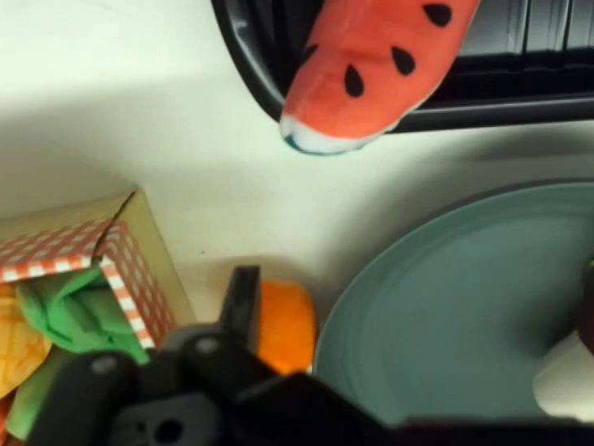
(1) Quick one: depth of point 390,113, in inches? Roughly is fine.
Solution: Maybe 8 in.
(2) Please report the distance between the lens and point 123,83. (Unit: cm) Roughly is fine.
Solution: The depth is 28 cm.
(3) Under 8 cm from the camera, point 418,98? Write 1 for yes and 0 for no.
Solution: 0
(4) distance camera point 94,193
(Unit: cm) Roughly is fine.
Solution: Its depth is about 31 cm.
